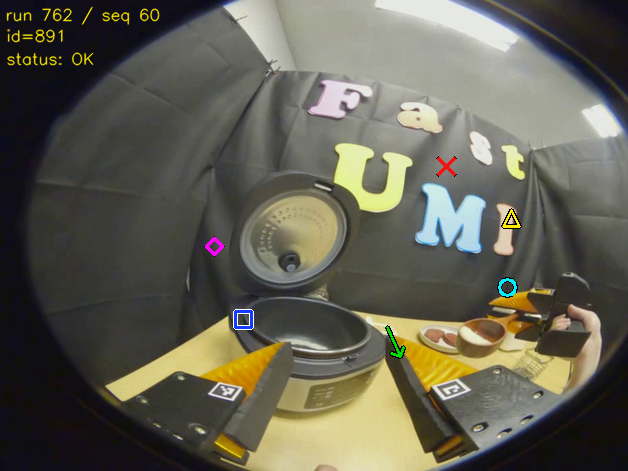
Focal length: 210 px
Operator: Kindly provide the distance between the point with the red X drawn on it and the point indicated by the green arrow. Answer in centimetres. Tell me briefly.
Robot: It comes to 104.4 cm.
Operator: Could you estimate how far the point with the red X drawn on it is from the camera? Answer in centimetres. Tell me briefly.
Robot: Estimated at 82.0 cm.
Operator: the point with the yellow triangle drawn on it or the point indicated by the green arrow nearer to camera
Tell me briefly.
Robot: Closer: the point indicated by the green arrow
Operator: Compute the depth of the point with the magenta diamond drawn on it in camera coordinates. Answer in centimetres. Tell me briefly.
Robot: Approximately 81.1 cm.
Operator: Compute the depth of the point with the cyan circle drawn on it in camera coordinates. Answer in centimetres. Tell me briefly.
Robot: Its depth is about 77.9 cm.
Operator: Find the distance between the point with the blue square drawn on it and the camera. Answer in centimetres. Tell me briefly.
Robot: It's about 28.9 cm away.
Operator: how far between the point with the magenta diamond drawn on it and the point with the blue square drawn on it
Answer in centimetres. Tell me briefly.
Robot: ~61.4 cm
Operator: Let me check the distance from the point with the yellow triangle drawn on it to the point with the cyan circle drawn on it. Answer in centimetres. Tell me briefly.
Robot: Straight line: 45.9 cm.
